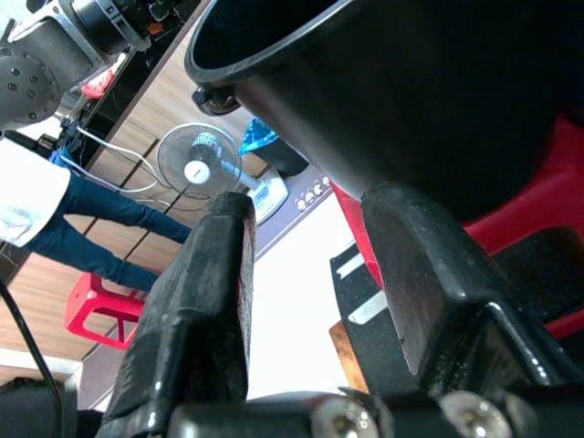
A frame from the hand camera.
Estimate depth: point (x=521, y=197). No need to be exact. It's about 37 cm away.
Depth to point (x=548, y=152), please. No need to be exact. Estimated at 35 cm.
depth of point (x=527, y=203)
No need to be exact. The camera is 37 cm from point (x=527, y=203).
in the picture how much farther away point (x=79, y=75) is than point (x=418, y=275)
No need to be exact. 21 cm farther.
In terms of distance from the camera, does point (x=387, y=233) exceed point (x=65, y=66)? Yes or no? no
Give the 3D distance separating point (x=521, y=197) and point (x=65, y=66). No need to be exact. Just about 42 cm.
